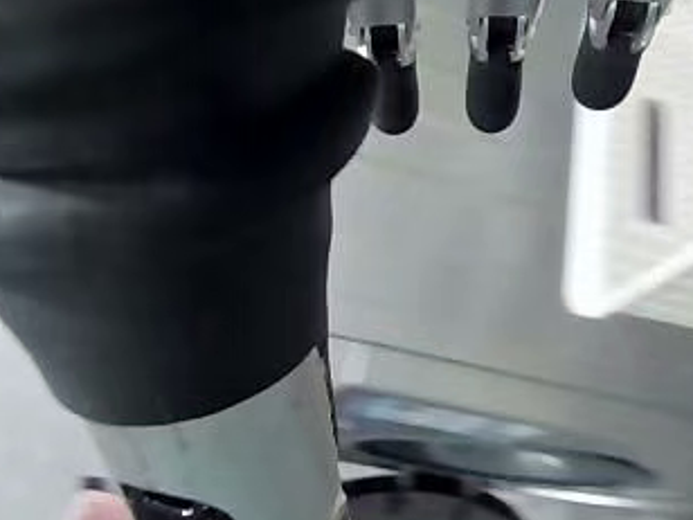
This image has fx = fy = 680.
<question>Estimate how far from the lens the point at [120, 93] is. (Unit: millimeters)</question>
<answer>50</answer>
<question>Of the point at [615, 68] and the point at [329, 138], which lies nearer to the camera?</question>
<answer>point at [329, 138]</answer>
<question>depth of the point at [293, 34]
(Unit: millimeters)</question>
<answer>52</answer>
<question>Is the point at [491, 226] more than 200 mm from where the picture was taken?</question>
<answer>Yes.</answer>
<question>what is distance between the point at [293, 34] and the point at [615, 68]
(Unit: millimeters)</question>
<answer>130</answer>
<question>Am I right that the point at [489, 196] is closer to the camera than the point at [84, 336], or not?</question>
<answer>No.</answer>
